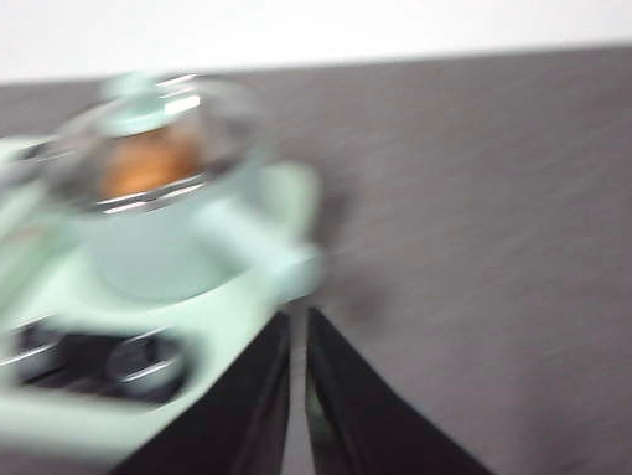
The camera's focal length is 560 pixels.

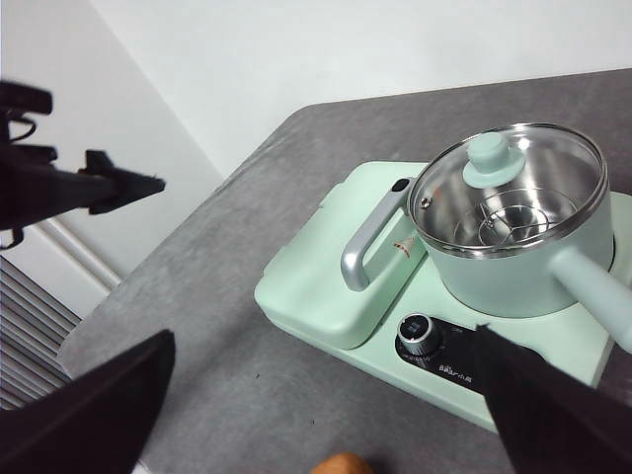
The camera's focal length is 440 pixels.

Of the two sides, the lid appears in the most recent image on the right.
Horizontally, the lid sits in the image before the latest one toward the left.
